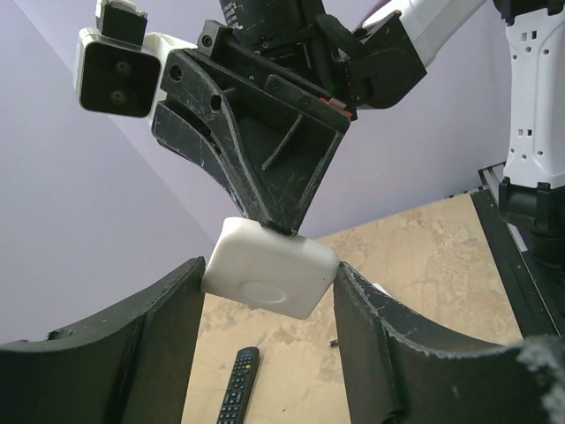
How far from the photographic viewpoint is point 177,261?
2.997 feet

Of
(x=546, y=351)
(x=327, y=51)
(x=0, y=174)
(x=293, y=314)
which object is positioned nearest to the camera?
(x=546, y=351)

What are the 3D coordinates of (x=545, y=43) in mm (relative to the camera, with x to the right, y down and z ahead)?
(272, -181, 360)

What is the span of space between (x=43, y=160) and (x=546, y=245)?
0.90 metres

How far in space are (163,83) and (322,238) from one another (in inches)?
28.26

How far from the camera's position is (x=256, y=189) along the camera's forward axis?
135mm

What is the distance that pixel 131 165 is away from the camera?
0.88 m

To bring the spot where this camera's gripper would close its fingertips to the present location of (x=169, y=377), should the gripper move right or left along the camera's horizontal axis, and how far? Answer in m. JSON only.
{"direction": "left", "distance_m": 0.020}

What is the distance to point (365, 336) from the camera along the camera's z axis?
0.08m

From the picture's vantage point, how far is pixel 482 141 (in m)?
0.70

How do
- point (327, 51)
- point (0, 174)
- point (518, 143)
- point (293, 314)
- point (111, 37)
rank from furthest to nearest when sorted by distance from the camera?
point (0, 174) → point (518, 143) → point (327, 51) → point (111, 37) → point (293, 314)

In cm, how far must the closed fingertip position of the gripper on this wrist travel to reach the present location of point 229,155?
5.4

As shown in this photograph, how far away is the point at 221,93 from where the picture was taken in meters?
0.16

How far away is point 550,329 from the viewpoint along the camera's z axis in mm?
431

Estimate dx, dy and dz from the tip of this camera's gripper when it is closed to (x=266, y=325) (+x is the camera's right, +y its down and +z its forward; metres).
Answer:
(-0.038, 0.207, 0.572)

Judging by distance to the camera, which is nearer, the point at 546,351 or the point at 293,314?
the point at 546,351

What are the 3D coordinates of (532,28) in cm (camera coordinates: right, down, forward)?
(26.2, -19.9, 36.5)

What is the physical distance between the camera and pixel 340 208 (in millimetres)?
872

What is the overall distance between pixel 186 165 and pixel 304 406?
0.64m

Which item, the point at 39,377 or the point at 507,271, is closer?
the point at 39,377

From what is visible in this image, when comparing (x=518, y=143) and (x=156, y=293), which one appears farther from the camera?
(x=518, y=143)

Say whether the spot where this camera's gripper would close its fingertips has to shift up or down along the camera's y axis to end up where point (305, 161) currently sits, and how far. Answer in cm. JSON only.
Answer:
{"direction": "up", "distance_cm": 5.0}

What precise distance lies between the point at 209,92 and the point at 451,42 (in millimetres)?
612

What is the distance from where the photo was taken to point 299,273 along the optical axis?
0.13 meters

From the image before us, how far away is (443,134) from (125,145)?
762 millimetres

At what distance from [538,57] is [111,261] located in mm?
818

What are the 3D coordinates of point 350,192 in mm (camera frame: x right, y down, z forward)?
(152, -55, 837)
